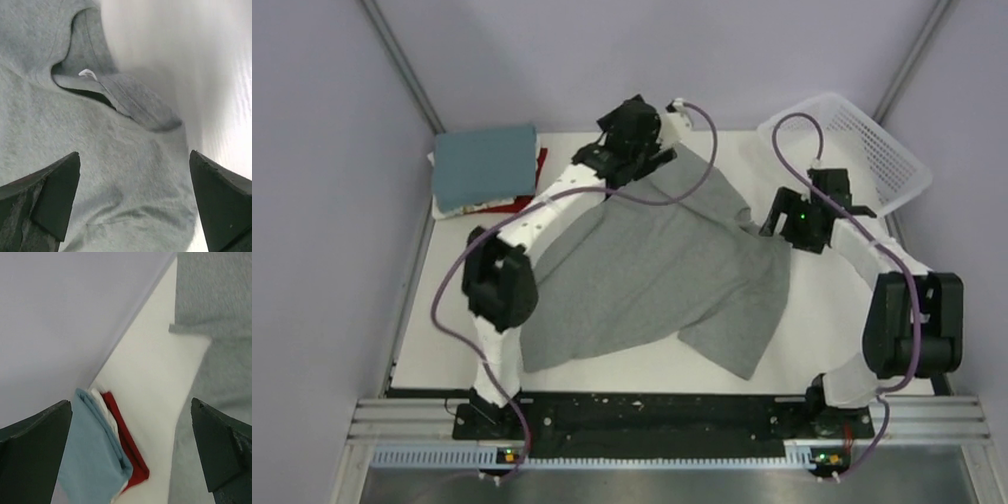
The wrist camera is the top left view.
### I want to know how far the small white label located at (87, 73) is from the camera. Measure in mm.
213 mm

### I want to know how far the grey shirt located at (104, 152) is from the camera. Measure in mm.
241 mm

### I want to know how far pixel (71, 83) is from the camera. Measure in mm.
201 mm

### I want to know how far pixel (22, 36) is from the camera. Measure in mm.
236 mm

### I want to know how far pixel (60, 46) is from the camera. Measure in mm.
221 mm

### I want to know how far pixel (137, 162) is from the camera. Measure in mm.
228 mm

